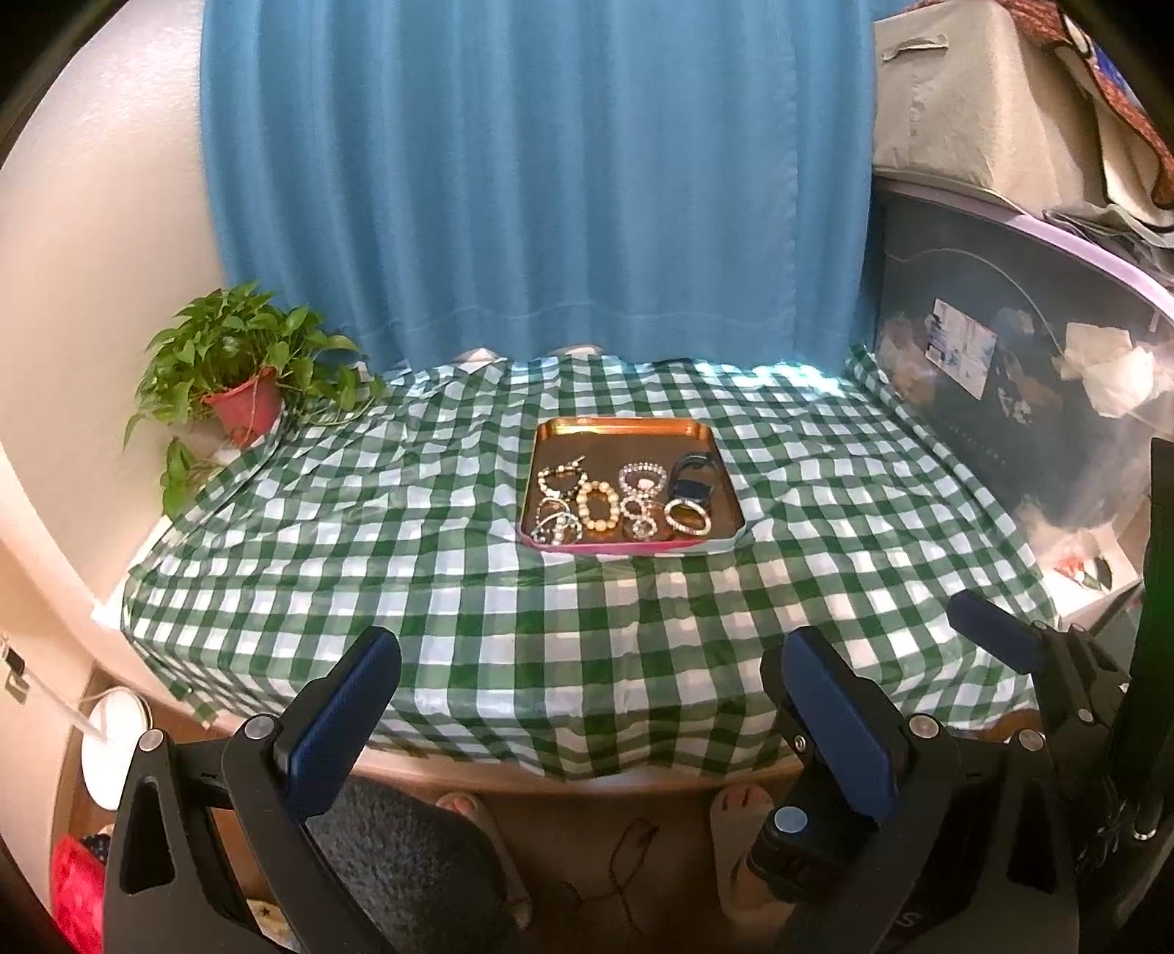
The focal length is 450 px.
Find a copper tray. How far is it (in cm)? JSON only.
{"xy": [622, 433], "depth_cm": 66.1}
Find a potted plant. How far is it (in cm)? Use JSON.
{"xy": [235, 373], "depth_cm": 56.9}
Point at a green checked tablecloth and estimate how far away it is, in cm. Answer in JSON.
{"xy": [412, 558], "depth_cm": 48.2}
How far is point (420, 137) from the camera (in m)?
0.536
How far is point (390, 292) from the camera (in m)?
0.715
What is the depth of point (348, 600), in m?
0.432
